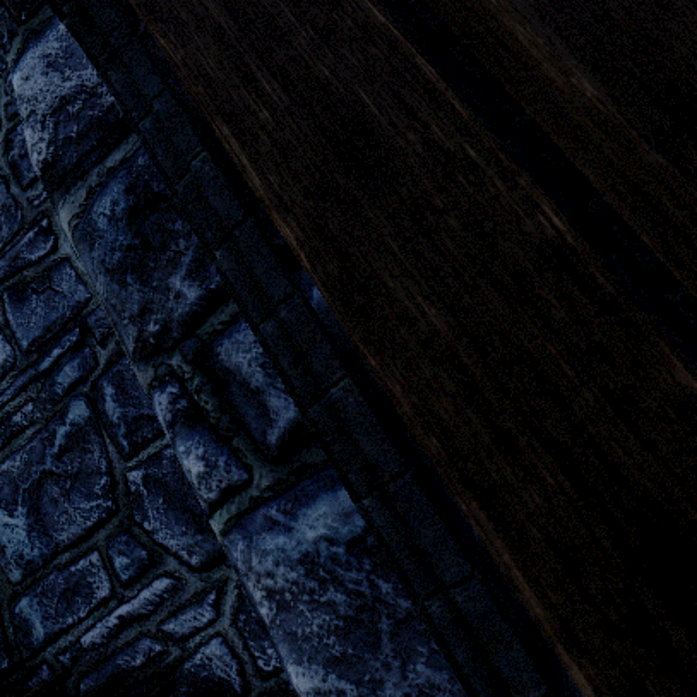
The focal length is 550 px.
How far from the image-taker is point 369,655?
1392 mm

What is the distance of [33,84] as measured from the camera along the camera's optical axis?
71.0 inches

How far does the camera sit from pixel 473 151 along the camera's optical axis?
0.79 m

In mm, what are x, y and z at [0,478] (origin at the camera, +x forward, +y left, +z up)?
(3962, 2399, -865)

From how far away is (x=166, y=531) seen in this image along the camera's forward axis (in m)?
3.50

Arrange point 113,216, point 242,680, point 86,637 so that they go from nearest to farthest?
point 113,216
point 242,680
point 86,637

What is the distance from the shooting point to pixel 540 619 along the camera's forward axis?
2.52ft

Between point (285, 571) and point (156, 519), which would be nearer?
point (285, 571)

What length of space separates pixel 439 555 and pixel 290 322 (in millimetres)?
458

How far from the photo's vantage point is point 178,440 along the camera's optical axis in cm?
160

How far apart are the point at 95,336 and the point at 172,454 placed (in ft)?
3.22

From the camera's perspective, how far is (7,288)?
3.99m

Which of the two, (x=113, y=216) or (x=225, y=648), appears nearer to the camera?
(x=113, y=216)

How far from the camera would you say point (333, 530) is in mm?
1422

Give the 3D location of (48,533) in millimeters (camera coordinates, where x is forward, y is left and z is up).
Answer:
(3809, 1962, -1177)

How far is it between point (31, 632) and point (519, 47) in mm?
4457

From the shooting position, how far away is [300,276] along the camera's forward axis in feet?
3.45

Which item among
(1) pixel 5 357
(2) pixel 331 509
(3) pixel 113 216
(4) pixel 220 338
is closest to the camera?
(2) pixel 331 509

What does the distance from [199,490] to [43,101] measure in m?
1.39

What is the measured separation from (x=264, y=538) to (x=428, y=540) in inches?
26.8

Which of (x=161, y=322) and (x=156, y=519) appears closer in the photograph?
(x=161, y=322)

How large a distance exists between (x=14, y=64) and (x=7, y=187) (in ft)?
8.41

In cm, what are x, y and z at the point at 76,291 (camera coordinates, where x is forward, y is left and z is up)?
(378, 188, 41)
